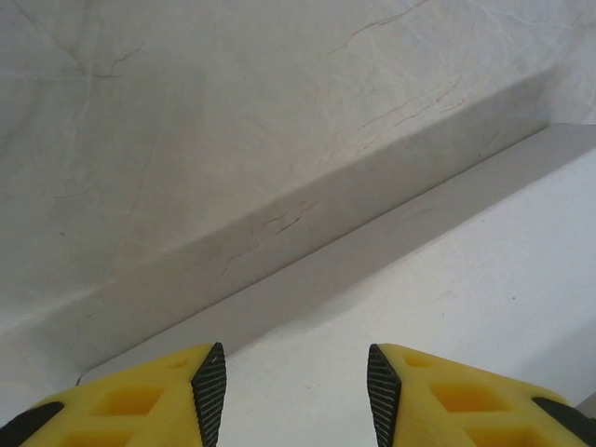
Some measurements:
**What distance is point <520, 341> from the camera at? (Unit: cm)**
14.7 centimetres

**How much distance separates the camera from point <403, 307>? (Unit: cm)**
11.1 centimetres

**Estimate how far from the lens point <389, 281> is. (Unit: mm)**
105 millimetres

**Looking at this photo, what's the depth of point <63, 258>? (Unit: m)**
0.101 metres

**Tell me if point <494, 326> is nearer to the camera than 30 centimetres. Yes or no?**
yes

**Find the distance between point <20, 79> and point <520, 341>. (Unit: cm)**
18.7 centimetres

